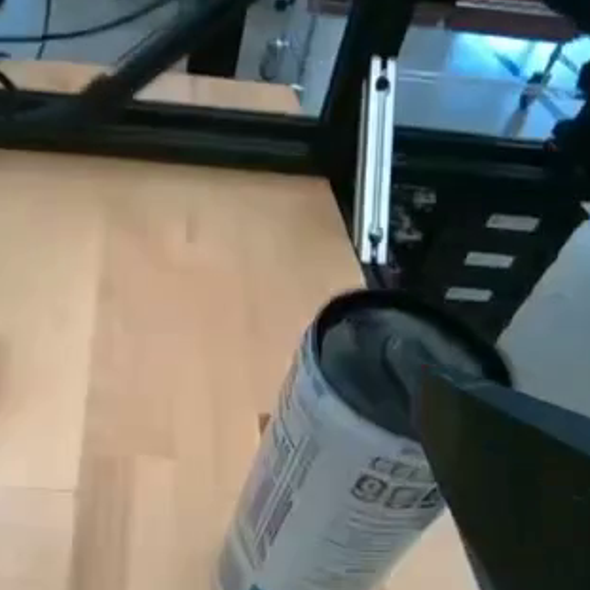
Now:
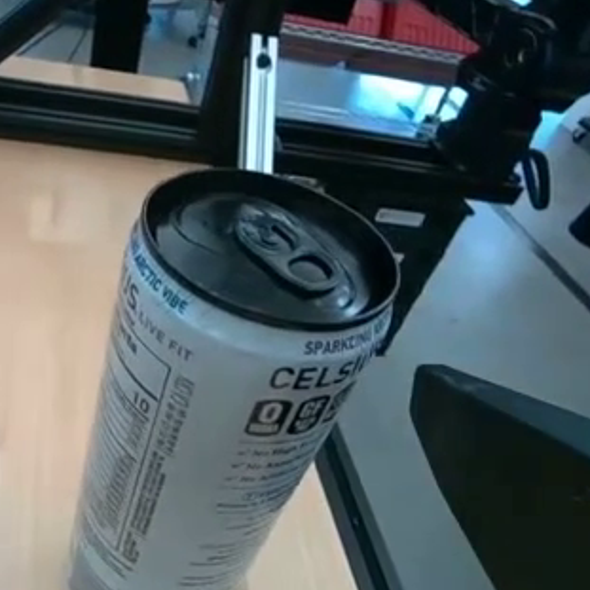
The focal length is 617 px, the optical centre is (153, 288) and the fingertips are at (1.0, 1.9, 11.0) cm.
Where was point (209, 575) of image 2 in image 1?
out of view
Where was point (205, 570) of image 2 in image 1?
[316, 588]
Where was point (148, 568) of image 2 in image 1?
[273, 572]
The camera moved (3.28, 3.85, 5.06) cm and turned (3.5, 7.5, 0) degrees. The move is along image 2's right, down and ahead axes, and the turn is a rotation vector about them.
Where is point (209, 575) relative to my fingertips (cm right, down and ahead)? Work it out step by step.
Same point in image 1: out of view, so can't triangulate
Depth ≈ 15.6 cm
Right of the camera = (x - centre x) · depth / focal length = (209 - 153) · 15.6 / 617 = 1.4 cm
Down from the camera = (y - centre y) · depth / focal length = (575 - 288) · 15.6 / 617 = 7.3 cm
Offset = (right, down, depth) - fingertips = (1.4, 7.3, 15.6) - (1.0, 1.9, 11.0) = (0.4, 5.4, 4.6) cm
Between the fingers? no
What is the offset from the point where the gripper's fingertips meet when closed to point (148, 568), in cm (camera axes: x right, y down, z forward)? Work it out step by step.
Same point in image 1: (273, 572)
Lens distortion: small
Without the rotation = (273, 572) rotated by (-3.5, -7.5, 0) degrees = (193, 614)
Shift in y = 614 - 568 = 46 px
Pixels from centre = 614 - 288 = 326 px
Depth = (focal length · move down - pixels from centre · move ahead) / shift = (617 · 3.85 - 326 · 5.06) / 46 = (2375.45 - 1649.56) / 46 = 725.89 / 46 = 15.8 cm
Right of the camera = (x - centre x) · depth / focal length = (148 - 153) · 15.8 / 617 = -0.1 cm
Down from the camera = (y - centre y) · depth / focal length = (568 - 288) · 15.8 / 617 = 7.2 cm
Offset = (right, down, depth) - fingertips = (-0.1, 7.2, 15.8) - (1.0, 1.9, 11.0) = (-1.1, 5.3, 4.8) cm
Between the fingers? no
